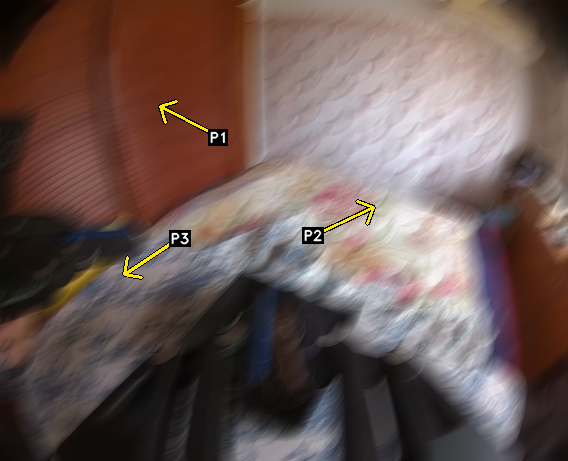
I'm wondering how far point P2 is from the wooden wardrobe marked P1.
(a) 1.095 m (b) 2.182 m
(a) 1.095 m
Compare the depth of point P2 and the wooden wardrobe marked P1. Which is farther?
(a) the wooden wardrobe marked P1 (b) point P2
(b) point P2
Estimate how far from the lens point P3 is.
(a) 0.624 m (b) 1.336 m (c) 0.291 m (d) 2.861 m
(c) 0.291 m
